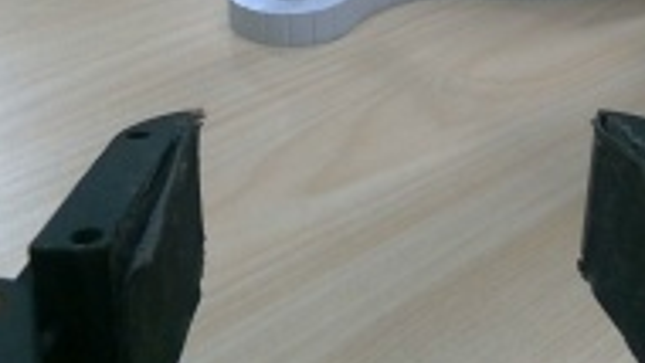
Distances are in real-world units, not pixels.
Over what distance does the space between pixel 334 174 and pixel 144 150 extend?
0.149 m

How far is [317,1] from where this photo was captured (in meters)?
0.301

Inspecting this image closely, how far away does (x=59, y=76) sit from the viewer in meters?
0.292

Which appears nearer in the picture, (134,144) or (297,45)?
(134,144)

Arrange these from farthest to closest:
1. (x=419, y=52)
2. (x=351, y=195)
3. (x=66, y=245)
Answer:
(x=419, y=52) → (x=351, y=195) → (x=66, y=245)

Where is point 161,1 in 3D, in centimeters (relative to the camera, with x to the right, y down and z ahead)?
(-7.6, -8.5, 34.1)

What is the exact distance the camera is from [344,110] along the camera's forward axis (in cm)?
26.2

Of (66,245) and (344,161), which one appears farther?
(344,161)

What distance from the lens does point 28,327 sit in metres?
0.065

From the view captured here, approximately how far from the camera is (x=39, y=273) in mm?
68

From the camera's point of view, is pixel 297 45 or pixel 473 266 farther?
pixel 297 45

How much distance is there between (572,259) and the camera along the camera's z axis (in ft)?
0.654

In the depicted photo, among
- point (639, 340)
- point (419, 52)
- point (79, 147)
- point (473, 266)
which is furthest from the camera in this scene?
point (419, 52)

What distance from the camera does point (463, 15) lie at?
1.037ft

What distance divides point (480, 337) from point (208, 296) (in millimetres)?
69

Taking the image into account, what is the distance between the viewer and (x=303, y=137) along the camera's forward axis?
0.820 feet

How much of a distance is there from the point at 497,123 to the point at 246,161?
8.6 centimetres

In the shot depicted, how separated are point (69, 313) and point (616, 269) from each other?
66 mm

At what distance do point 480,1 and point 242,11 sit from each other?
4.25 inches

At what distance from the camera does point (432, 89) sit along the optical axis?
0.270m

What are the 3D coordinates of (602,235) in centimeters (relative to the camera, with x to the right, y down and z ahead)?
(3.7, 0.7, 9.9)

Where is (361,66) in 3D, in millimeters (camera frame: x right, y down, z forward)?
(15, -46, 286)

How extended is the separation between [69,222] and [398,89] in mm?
210
